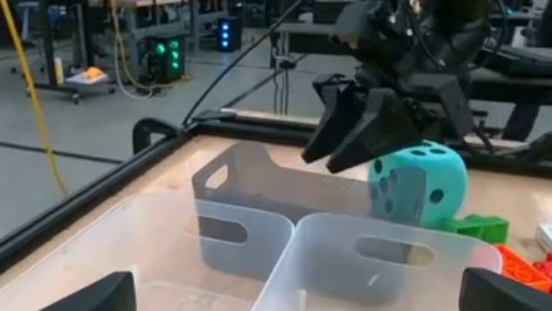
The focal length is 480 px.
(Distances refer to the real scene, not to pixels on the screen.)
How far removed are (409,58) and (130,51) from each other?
4.692 metres

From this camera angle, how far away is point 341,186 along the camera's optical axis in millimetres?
499

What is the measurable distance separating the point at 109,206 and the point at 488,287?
0.510 meters

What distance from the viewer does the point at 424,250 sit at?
0.353 metres

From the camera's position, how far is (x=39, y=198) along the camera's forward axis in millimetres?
2420

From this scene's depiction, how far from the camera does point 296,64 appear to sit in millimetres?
1298

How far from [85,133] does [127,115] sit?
1.839ft

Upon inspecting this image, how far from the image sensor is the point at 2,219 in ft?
7.114

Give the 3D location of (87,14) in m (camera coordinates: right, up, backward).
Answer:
(-1.768, 1.312, -4.535)

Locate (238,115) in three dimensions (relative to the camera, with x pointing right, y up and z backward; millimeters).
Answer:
(-69, 71, -880)

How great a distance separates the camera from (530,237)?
526mm

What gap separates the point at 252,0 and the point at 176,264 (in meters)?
5.067

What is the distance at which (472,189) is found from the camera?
64.7cm

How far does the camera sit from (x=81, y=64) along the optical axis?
473.4 centimetres

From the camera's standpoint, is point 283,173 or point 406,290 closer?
point 406,290

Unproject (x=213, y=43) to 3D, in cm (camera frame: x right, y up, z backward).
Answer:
(-70.2, 122.4, -545.0)

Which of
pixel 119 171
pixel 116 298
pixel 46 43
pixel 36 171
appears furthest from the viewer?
pixel 46 43

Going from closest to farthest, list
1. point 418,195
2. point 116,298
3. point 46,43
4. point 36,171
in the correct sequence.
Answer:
point 116,298 → point 418,195 → point 36,171 → point 46,43

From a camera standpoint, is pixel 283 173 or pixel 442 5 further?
pixel 283 173

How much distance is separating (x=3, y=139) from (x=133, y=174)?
312.8cm

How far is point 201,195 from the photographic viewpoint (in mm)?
413

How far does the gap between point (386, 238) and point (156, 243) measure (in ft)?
0.649
